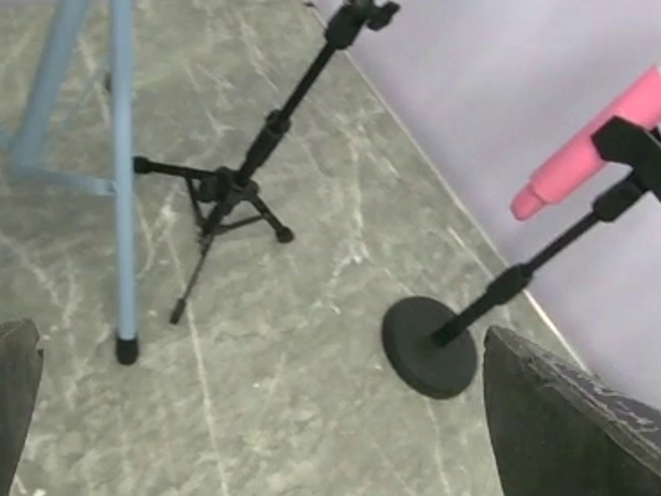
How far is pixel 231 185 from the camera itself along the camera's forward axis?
64.7 cm

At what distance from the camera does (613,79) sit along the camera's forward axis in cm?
84.1

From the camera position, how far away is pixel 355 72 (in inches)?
39.21

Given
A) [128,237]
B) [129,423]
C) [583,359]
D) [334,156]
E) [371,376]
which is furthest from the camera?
[583,359]

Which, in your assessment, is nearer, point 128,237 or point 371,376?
point 128,237

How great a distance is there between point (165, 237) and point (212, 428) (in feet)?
0.604

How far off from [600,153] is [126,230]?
348mm

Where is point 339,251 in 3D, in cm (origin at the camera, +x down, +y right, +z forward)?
(0.4, 0.8, 80.3)

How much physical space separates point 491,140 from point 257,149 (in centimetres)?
43.1

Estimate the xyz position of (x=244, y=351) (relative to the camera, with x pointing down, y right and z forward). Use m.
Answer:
(0.091, -0.076, 0.675)

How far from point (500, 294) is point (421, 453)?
162 mm

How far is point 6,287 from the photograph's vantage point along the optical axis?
23.43 inches

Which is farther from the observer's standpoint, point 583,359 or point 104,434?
point 583,359

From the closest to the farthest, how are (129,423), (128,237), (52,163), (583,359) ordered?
(128,237), (129,423), (52,163), (583,359)

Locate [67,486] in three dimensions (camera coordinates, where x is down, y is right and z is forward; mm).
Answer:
(169, -187, 537)

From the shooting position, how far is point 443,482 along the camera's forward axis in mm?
708

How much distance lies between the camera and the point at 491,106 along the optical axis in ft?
3.101

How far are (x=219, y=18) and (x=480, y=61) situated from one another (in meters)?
0.316

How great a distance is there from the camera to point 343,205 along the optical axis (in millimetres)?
844

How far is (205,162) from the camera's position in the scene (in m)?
0.775

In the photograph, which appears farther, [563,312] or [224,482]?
[563,312]

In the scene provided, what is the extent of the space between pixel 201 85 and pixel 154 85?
0.185ft

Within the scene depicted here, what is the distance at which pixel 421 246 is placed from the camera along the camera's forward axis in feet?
2.865
